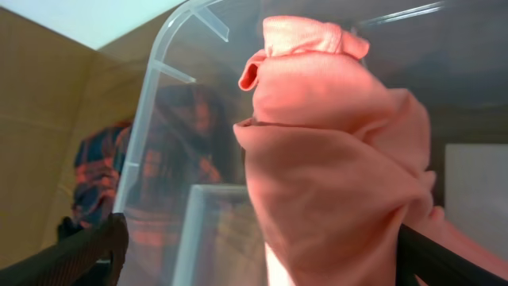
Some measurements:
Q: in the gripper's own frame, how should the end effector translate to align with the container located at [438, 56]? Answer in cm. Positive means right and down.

+12.6, -5.2

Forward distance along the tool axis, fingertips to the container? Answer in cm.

11.0

